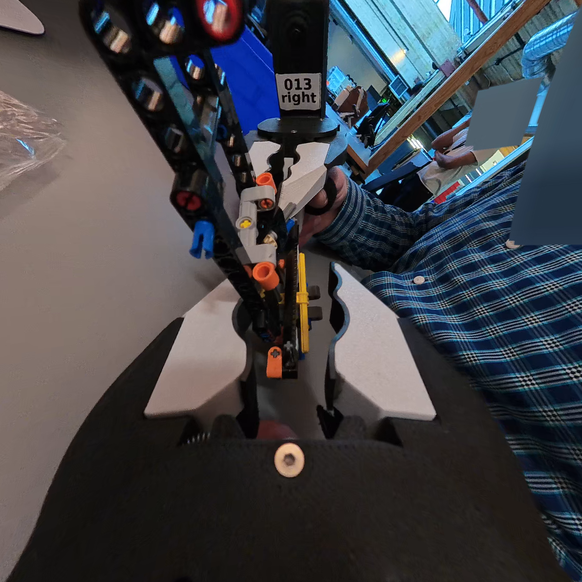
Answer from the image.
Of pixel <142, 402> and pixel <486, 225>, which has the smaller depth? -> pixel <142, 402>
